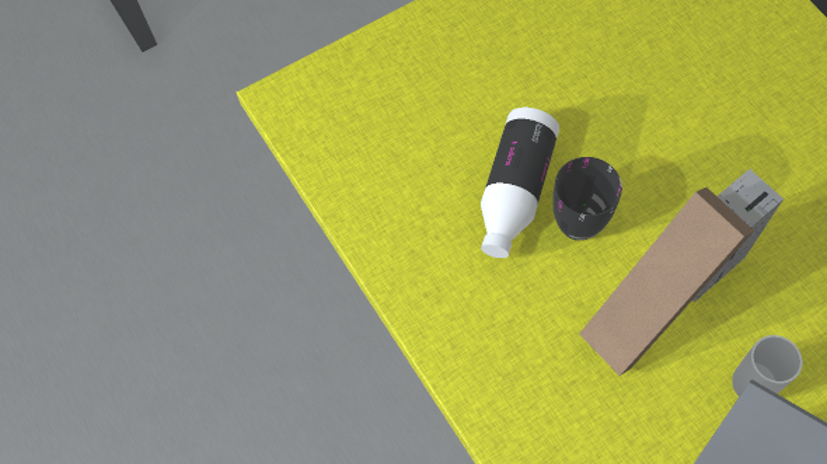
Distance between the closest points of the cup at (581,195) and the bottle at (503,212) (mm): 16mm
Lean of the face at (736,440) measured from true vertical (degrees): 34 deg
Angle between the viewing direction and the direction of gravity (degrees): 26 deg
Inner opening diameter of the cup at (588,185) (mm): 66mm
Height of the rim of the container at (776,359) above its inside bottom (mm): 75mm
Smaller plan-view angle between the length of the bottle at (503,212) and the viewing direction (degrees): 22 deg
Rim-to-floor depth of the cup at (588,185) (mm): 84mm
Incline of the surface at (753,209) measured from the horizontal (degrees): 0 deg
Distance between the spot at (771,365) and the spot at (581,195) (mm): 268mm
